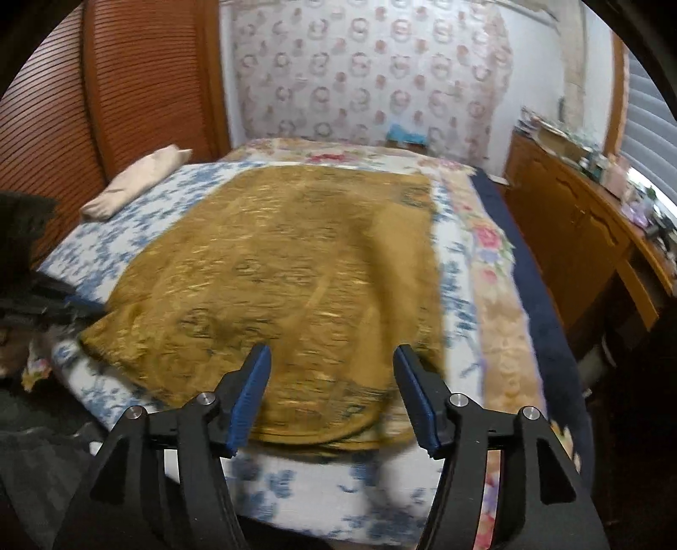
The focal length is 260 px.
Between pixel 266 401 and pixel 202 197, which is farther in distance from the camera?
pixel 202 197

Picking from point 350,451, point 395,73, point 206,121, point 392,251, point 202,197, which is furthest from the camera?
point 395,73

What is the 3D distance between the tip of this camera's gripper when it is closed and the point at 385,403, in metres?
0.04

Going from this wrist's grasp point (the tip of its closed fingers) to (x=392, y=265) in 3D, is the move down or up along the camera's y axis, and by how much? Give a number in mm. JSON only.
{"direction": "up", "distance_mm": 48}

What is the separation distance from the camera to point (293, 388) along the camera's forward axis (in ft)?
0.46

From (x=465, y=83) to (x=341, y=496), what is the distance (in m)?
2.27

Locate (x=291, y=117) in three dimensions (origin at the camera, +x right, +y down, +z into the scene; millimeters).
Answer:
(-342, -1404, 1919)

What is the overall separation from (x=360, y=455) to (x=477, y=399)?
0.292ft

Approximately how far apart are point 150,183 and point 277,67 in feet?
6.47

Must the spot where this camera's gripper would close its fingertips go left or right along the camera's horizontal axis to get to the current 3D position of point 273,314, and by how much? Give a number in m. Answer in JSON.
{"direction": "left", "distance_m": 0.039}

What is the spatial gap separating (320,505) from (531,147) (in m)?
2.09

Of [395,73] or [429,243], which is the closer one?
[429,243]

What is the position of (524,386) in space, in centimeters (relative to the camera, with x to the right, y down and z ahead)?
(38.7, 21.2, 38.7)

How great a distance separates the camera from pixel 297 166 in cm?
39.5

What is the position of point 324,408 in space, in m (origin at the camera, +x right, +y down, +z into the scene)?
(-0.004, 0.070, 0.132)

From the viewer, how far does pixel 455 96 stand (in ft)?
4.79

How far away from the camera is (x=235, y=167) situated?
0.45 meters

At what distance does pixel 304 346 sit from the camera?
0.15 meters

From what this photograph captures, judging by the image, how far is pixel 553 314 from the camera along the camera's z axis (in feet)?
1.68

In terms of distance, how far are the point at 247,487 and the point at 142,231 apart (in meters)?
0.35

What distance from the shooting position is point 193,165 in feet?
1.60

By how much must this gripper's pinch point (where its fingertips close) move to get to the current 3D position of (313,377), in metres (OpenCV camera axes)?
(-0.011, 0.019, 0.013)

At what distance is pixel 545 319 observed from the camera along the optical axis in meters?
0.50

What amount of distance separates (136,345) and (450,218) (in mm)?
363

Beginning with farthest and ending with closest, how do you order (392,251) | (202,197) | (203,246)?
(202,197) > (203,246) > (392,251)

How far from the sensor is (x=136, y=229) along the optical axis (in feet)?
1.01

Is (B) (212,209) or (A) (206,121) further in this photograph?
(A) (206,121)
